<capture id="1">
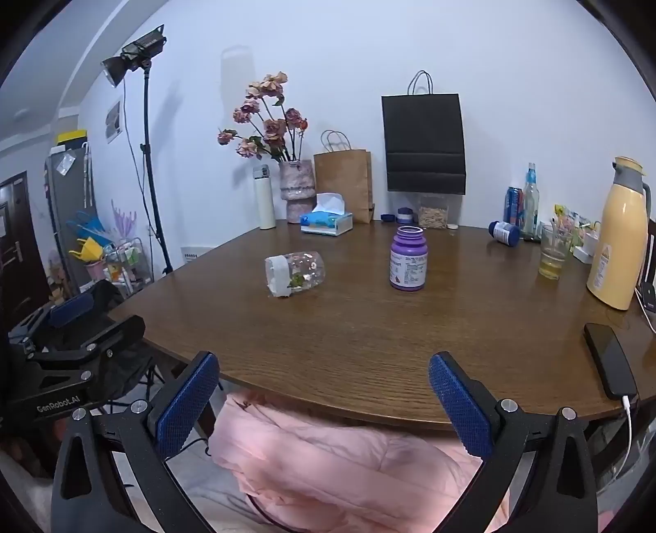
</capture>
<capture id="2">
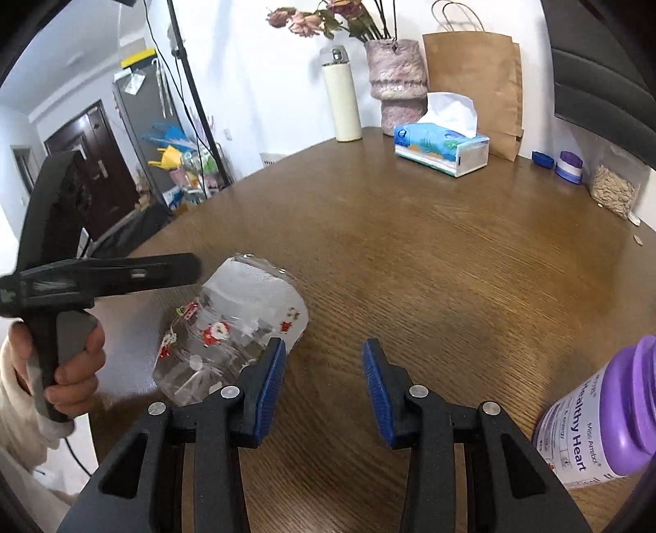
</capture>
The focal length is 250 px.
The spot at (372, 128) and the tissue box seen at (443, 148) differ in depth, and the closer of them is the tissue box seen at (443, 148).
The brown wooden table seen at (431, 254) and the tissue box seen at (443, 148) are twenty centimetres apart.
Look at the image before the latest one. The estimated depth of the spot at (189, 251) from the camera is one hundred thirty-eight centimetres.
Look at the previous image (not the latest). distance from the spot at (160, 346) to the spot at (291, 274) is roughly twenty-four centimetres
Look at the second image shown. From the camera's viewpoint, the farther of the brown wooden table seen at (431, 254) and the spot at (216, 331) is the brown wooden table seen at (431, 254).
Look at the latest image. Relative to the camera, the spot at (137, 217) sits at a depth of eighty-three centimetres.
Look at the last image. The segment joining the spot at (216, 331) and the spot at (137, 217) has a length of one hundred five centimetres.
